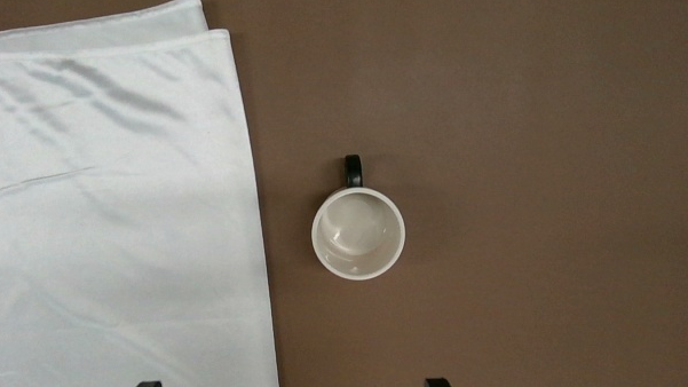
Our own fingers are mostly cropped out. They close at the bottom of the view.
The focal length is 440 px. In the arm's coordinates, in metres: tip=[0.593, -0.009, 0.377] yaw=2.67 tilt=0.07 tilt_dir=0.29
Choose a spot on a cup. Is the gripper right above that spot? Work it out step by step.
Cup: pixel (358, 229)
Spot straight below the gripper: (327, 225)
Gap right in the picture ≈ 0.038 m
Gap up in the picture ≈ -0.006 m
Picture right, in the arm's axes = (cos(yaw), sin(yaw)) = (cos(2.67), sin(2.67)) = (-0.891, 0.454)
Picture up, in the arm's axes = (-sin(yaw), cos(yaw)) = (-0.454, -0.891)
Move = gap right * picture right + gap up * picture up = 0.038 * (-0.891, 0.454) + (-0.006) * (-0.454, -0.891) = (-0.031, 0.023) m
New position = tip + move = (0.593, -0.009) + (-0.031, 0.023) = (0.562, 0.014) m
Distance to move = sqrt((-0.031)^2 + 0.023^2) = 0.039 m
Lined up (within 0.02 m)? 0.039 >= 0.02, so no
